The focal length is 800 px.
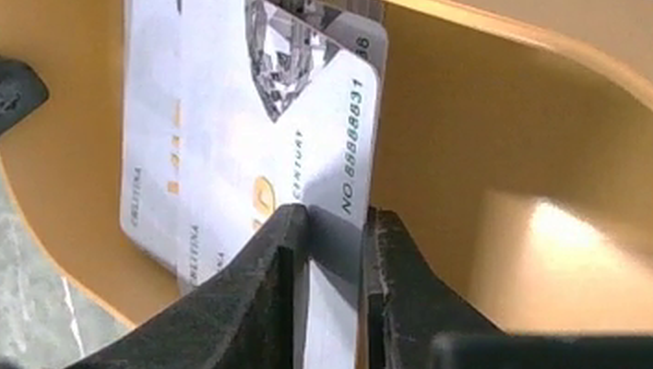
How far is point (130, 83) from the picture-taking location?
0.194 metres

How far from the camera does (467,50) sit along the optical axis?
0.156 m

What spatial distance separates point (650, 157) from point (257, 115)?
0.074m

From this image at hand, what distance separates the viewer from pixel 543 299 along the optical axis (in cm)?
16.2

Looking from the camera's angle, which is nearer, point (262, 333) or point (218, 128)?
point (262, 333)

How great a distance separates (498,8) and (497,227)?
6.3cm

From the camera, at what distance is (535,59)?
147 mm

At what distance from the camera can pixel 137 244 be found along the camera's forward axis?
214 mm

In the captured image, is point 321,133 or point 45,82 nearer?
point 321,133

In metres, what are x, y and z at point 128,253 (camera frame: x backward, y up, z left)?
(-0.215, -0.018, 0.052)

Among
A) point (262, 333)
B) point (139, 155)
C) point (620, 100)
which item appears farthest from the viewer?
point (139, 155)

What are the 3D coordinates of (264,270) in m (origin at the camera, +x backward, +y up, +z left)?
(-0.108, -0.011, 0.008)

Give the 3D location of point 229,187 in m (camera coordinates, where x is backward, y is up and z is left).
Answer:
(-0.173, 0.000, 0.020)

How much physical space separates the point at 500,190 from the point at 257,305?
7.9cm

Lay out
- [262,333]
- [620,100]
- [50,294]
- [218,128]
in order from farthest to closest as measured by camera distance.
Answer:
[50,294]
[218,128]
[620,100]
[262,333]

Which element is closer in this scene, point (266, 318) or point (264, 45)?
point (266, 318)

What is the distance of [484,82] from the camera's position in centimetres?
15.6

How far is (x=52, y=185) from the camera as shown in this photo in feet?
0.719

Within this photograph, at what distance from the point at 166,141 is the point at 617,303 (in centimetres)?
10.5

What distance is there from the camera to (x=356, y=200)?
140 millimetres

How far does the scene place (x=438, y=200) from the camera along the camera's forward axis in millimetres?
173

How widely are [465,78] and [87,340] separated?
21.8cm
